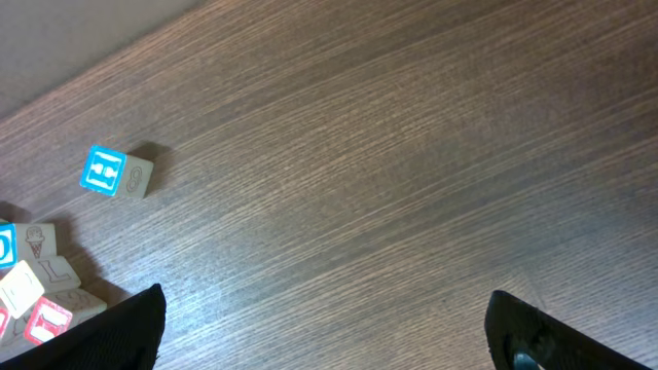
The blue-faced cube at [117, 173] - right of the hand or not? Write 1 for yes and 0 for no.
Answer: 0
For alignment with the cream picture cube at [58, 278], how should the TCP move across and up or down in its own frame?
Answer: 19.7 cm left; 9.2 cm down
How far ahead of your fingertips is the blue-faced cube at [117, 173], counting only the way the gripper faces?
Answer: about 13.8 cm
